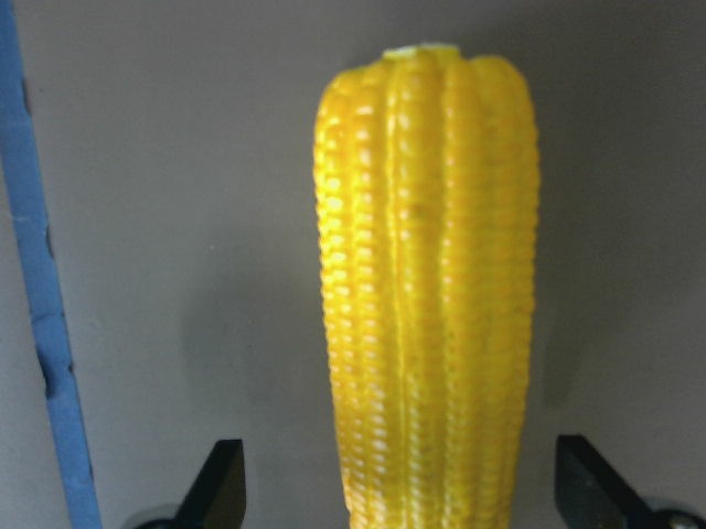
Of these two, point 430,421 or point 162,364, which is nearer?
point 430,421

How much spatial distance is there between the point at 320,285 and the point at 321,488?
70 mm

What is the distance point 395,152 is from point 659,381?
0.126 m

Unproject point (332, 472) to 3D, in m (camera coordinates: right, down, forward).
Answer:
(-0.008, 0.069, 0.167)

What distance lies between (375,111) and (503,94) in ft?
0.081

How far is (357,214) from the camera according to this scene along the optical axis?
0.340 feet

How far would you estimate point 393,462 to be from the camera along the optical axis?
0.117m

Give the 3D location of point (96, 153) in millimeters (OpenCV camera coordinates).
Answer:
(-71, -30, 139)

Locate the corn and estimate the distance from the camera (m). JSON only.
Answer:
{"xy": [425, 287], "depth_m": 0.103}

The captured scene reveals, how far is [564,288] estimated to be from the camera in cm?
15.4

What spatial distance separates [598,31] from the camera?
0.135 metres

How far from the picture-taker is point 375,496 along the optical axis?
0.122m

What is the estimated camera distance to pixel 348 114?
10.1 cm

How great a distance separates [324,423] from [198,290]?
0.058m

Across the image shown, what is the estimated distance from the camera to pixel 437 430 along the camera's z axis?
11.2cm

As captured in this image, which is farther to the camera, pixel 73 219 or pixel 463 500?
pixel 73 219

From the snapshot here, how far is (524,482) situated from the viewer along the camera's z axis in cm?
17.1

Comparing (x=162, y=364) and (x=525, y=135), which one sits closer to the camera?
(x=525, y=135)
